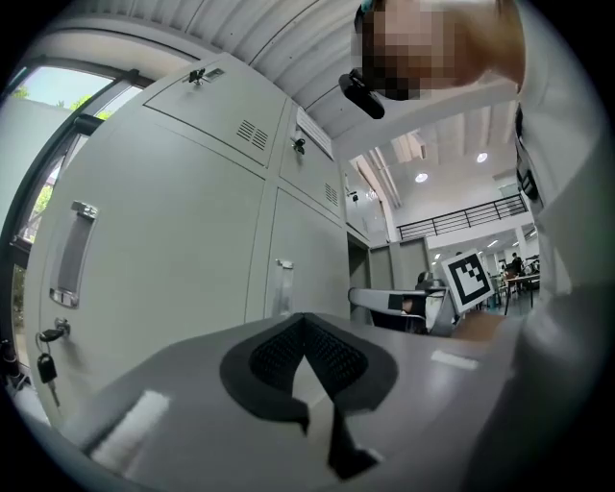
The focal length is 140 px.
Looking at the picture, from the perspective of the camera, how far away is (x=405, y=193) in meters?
5.543

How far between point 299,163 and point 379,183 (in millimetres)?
5627

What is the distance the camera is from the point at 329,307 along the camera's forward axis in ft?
1.070

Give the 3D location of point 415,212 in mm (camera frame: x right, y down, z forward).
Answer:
(4703, -1329, 5274)

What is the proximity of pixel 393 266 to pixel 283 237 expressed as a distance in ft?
1.662

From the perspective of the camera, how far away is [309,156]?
0.410 metres

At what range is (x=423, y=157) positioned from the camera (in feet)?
11.319

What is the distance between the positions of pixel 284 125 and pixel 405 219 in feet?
22.729

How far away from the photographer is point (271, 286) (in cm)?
22.4

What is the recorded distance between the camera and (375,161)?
157.17 inches

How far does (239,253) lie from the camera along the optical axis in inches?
7.75

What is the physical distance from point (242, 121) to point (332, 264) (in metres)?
0.396

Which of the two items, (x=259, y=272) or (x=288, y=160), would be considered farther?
(x=288, y=160)

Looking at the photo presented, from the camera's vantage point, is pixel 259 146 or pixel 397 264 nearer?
pixel 259 146

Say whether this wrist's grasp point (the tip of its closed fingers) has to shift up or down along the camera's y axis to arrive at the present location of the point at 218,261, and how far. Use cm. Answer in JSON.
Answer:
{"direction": "up", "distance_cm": 3.0}

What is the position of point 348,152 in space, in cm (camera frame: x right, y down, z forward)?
(49.7, -106.5, 148.7)

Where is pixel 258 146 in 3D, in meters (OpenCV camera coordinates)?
(-0.097, -0.204, 0.263)

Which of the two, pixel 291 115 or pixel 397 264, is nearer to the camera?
pixel 291 115

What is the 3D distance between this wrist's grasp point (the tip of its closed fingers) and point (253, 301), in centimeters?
12.4

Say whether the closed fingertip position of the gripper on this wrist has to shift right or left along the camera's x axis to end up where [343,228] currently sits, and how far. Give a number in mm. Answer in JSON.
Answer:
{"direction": "right", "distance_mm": 117}

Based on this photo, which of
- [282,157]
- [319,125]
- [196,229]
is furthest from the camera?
[319,125]

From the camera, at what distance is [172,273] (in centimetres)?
12.8

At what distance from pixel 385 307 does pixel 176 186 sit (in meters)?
0.312

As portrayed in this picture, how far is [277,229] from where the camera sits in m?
0.259

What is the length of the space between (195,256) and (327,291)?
27.6cm

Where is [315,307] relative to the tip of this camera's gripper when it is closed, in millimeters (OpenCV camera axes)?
(13, 80, 182)

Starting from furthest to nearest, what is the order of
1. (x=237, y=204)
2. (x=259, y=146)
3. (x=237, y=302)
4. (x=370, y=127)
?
(x=370, y=127) → (x=259, y=146) → (x=237, y=204) → (x=237, y=302)
